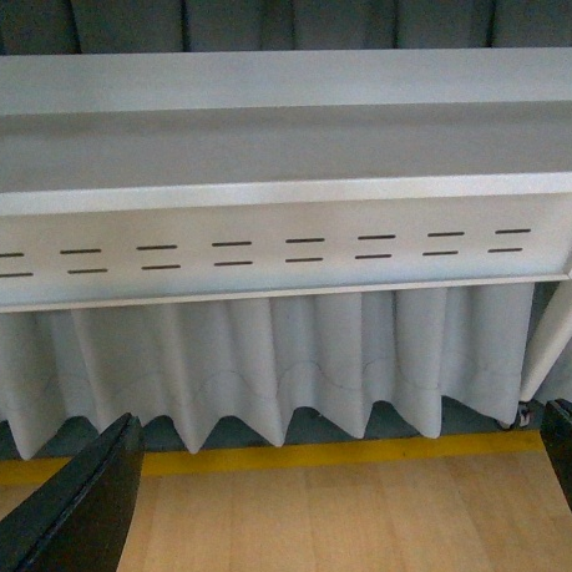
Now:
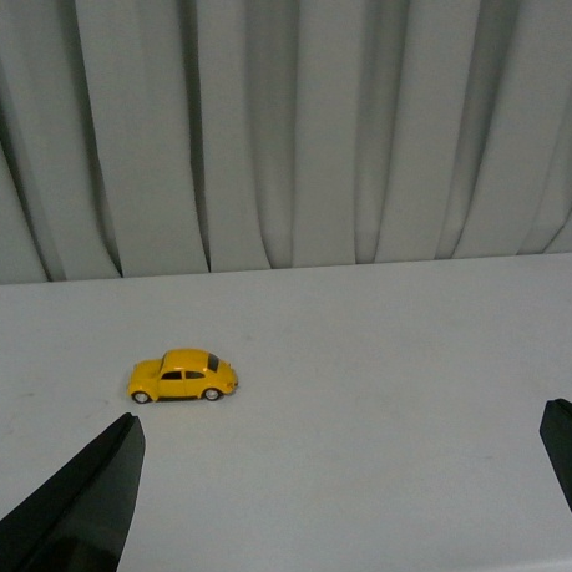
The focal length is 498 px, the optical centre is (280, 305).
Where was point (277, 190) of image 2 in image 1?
hidden
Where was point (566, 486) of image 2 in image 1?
on the gripper
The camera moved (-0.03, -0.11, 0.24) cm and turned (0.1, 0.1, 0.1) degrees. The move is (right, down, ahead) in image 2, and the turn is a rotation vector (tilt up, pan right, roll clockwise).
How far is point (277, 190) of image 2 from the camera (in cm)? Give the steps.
Same point in image 1: hidden, so can't triangulate
Estimated depth ≈ 64.3 cm
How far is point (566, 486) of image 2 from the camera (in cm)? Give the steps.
Same point in image 1: it moves with the camera, so can't triangulate
Estimated depth ≈ 9.3 cm
